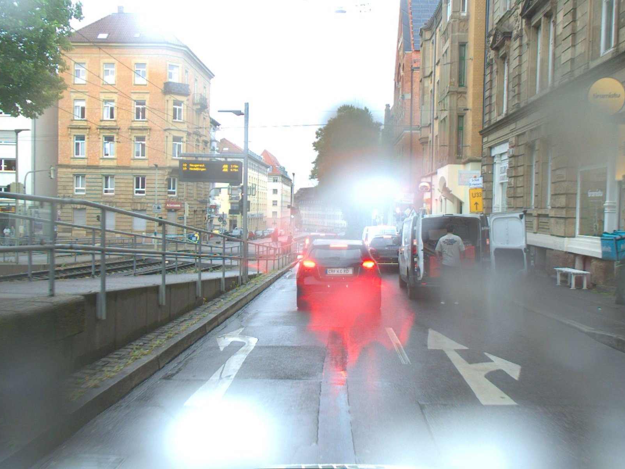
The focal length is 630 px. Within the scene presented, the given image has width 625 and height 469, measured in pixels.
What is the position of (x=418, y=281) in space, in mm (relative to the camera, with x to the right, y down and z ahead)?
(2438, 1027, 14633)

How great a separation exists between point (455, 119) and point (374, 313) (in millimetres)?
21622

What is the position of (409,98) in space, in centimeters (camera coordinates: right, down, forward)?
(1053, -1411, 6874)

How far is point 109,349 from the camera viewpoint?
22.9 ft

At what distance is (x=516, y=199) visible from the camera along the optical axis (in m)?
22.5

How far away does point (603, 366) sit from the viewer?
24.7 ft

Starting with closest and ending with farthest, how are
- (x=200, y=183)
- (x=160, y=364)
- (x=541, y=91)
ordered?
(x=160, y=364)
(x=200, y=183)
(x=541, y=91)

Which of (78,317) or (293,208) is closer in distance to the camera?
(78,317)

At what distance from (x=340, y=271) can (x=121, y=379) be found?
6733 mm

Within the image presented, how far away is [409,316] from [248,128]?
704 centimetres

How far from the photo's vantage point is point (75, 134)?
212ft

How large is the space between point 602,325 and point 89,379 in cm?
758

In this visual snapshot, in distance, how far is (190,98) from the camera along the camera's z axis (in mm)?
68399

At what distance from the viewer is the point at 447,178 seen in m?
32.8

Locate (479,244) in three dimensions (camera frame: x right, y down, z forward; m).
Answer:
(4.13, 0.22, 15.71)

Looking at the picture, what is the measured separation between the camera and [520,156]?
73.8 feet

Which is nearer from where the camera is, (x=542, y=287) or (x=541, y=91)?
(x=542, y=287)

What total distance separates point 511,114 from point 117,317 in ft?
61.4

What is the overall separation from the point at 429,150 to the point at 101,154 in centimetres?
3568

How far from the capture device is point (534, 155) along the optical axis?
21.7 metres

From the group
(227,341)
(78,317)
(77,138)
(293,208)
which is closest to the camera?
(78,317)

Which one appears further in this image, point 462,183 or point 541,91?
point 462,183

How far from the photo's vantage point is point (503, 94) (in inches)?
1011
